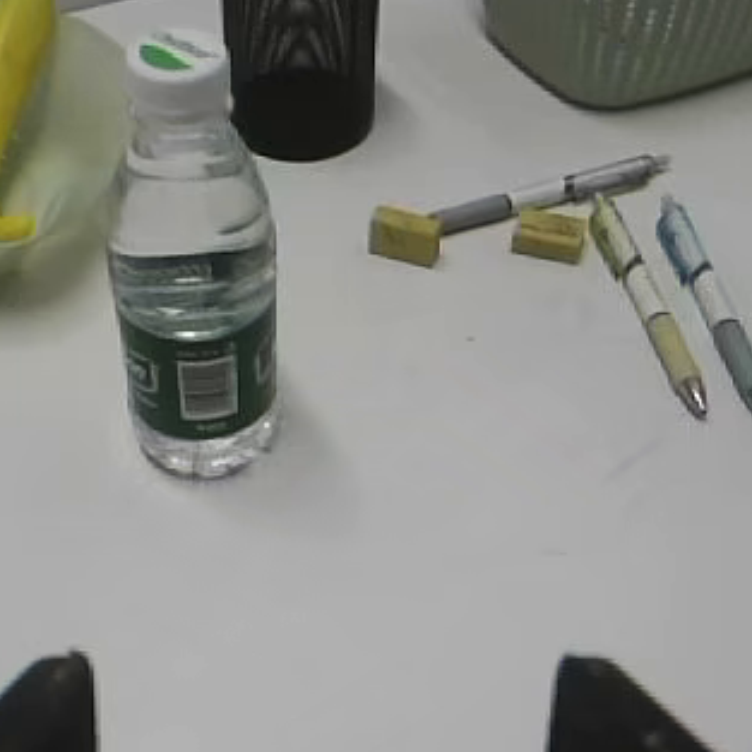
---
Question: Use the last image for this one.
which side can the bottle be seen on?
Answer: Left.

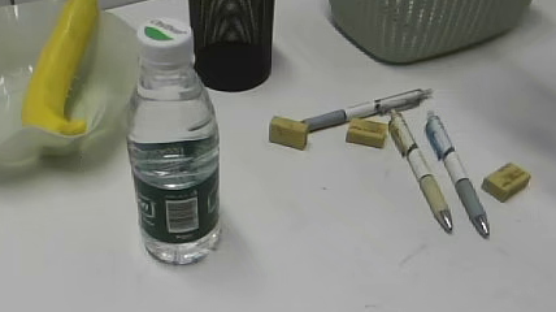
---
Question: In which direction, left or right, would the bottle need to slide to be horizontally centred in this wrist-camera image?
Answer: Right.

